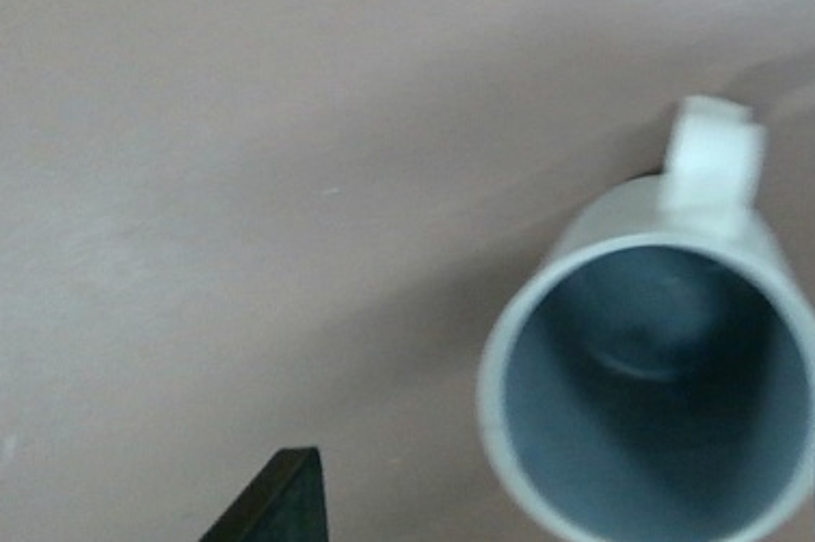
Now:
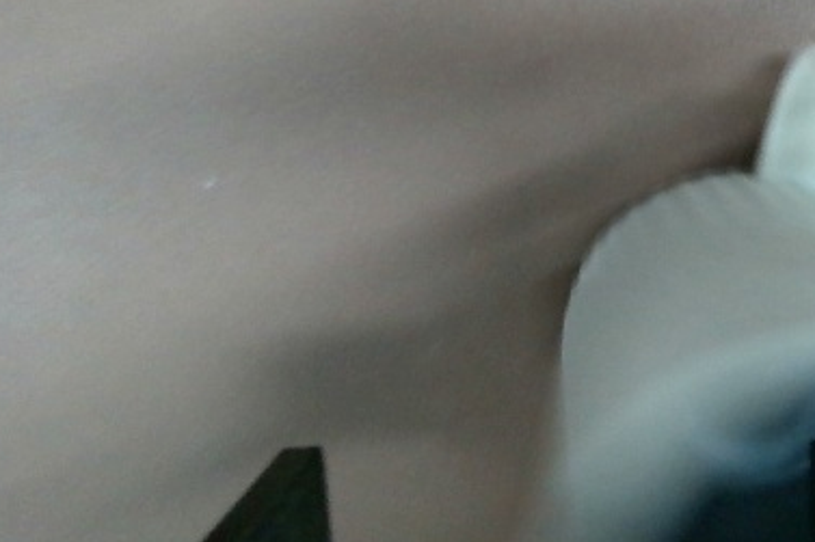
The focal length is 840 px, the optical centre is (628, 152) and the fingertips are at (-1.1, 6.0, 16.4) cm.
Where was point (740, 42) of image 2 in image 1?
[655, 94]
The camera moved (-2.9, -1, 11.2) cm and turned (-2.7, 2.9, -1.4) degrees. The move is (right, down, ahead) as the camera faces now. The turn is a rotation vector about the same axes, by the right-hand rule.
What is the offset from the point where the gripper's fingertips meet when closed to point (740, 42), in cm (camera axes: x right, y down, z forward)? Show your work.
In image 1: (655, 94)
Lens distortion: small
Without the rotation = (655, 94) rotated by (2.7, -2.9, 1.4) degrees = (614, 54)
Shift in x = 614 - 740 = -126 px
Pixels from centre = 614 - 628 = -14 px
Depth = (focal length · move right - pixels from centre · move ahead) / shift = (840 · (-2.9) - (-14) · 11.2) / (-126) = (-2436 - (-156.8)) / (-126) = -2279.2 / (-126) = 18.1 cm
Right of the camera = (x - centre x) · depth / focal length = (740 - 628) · 18.1 / 840 = 2.4 cm
Down from the camera = (y - centre y) · depth / focal length = (42 - 152) · 18.1 / 840 = -2.4 cm
Offset = (right, down, depth) - fingertips = (2.4, -2.4, 18.1) - (-1.1, 6.0, 16.4) = (3.5, -8.4, 1.7) cm
Between the fingers? no
